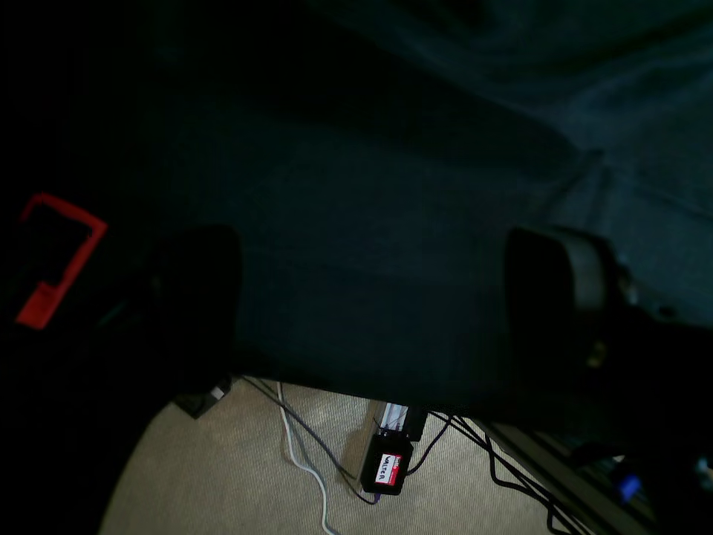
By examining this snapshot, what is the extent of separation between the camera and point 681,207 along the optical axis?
0.266 m

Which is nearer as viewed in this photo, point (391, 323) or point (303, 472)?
point (391, 323)

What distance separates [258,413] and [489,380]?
75.1cm

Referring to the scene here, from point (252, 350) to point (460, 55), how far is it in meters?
0.201

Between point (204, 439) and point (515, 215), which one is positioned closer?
point (515, 215)

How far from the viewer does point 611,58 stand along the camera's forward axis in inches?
9.63

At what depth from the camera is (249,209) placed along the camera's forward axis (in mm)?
214

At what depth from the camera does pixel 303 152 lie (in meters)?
0.215

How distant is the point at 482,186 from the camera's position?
23.6 centimetres

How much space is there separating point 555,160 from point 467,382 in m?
0.149

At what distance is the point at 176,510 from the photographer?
2.899 ft

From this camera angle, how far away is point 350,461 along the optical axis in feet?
3.103

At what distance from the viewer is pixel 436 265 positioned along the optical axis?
0.776 ft

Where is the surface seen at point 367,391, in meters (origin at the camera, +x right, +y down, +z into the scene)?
(0.007, 0.074, 0.238)

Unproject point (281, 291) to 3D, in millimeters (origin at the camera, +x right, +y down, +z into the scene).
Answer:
(-41, 13, 222)

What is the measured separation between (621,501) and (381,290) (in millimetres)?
329

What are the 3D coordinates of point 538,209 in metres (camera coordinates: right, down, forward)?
(0.114, -0.036, 0.245)

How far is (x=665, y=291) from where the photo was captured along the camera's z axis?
271mm

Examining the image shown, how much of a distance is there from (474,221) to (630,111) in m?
0.131

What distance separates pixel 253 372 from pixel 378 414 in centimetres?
78.7

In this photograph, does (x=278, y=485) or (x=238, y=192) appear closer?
(x=238, y=192)
